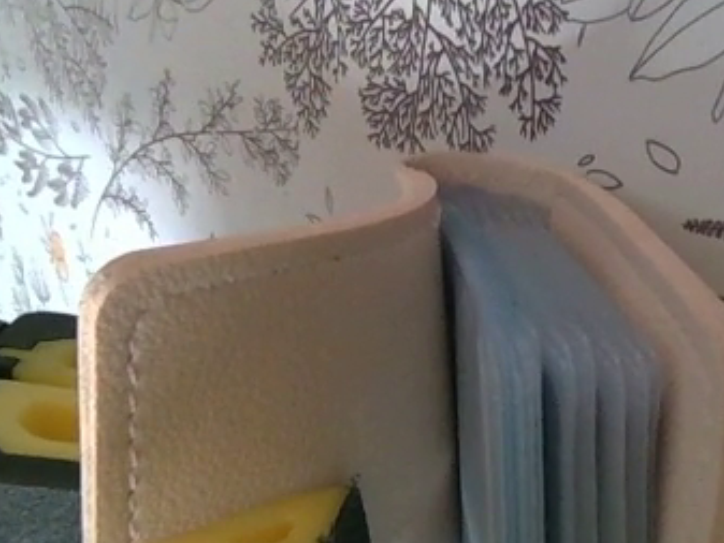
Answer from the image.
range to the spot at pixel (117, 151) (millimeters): 241
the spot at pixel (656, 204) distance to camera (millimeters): 101
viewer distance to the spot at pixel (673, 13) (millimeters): 92
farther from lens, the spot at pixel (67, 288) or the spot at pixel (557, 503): spot at pixel (67, 288)
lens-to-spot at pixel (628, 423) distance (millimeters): 83
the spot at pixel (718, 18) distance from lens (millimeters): 88
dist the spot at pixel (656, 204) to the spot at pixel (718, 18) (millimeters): 24
